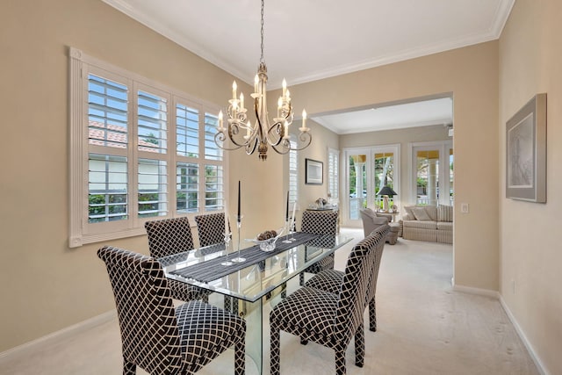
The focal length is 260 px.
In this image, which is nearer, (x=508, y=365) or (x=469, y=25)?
(x=508, y=365)

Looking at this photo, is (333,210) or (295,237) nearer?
(295,237)

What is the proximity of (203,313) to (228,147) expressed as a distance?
2685 millimetres

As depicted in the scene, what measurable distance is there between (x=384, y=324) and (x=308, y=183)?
4228mm

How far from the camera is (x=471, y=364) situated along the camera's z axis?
72.4 inches

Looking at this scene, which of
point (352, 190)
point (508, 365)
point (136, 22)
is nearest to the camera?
point (508, 365)

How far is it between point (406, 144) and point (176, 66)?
20.6 ft

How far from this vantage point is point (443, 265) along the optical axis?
4121mm

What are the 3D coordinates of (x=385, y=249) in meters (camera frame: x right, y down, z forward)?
(2.09, 1.24, 5.22)

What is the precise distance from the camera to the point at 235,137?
4.13m

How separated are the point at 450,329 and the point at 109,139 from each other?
11.5 feet

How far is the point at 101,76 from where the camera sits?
7.79 feet

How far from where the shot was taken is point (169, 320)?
1.15m

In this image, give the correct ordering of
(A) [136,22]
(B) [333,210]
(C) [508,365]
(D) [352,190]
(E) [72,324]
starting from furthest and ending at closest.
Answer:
1. (D) [352,190]
2. (B) [333,210]
3. (A) [136,22]
4. (E) [72,324]
5. (C) [508,365]

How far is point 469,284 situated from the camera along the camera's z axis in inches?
121

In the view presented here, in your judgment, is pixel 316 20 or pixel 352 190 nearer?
pixel 316 20

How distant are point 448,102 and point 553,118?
13.7 ft

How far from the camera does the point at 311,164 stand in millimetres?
6508

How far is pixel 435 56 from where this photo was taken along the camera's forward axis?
3254 mm

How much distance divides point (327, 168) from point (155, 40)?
5.35m

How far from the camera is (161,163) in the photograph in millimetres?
2910

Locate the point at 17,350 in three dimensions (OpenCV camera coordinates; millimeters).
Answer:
(-1914, 1185, 1899)

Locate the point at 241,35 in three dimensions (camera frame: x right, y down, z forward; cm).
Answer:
(-46, -175, 302)
